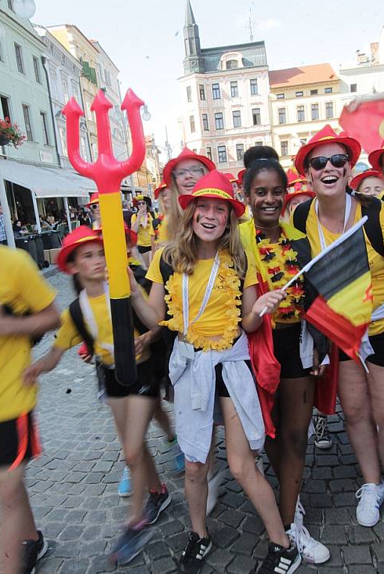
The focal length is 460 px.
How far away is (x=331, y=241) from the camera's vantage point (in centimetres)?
252

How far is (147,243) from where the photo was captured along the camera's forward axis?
28.6ft

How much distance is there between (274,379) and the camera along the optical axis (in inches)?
88.6

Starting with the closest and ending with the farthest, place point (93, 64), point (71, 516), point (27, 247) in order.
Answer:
point (71, 516), point (27, 247), point (93, 64)

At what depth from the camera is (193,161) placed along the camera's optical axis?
3.41m

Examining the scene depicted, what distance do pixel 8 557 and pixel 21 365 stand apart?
82cm

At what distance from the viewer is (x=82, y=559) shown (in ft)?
8.36

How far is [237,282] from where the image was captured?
228cm

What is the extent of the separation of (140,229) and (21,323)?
6.73m

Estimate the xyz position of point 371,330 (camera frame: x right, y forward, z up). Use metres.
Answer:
(0.97, 2.51, -0.23)

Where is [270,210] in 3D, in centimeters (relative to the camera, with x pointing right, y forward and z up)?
(43, 252, 42)

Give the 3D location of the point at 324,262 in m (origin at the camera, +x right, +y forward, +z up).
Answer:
(0.65, 2.28, 0.12)

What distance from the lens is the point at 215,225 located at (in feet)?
7.57

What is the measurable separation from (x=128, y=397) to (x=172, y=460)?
1175 millimetres

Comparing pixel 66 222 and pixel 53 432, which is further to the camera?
pixel 66 222

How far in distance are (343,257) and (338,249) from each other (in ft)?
0.16

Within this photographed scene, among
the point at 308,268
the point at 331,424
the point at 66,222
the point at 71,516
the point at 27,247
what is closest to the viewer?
the point at 308,268

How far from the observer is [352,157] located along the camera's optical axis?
8.67 feet

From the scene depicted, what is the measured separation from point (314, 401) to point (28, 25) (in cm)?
2791

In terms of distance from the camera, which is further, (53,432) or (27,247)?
(27,247)

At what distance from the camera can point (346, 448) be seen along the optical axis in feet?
11.3

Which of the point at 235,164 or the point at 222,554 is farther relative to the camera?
the point at 235,164

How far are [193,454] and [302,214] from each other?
4.80ft
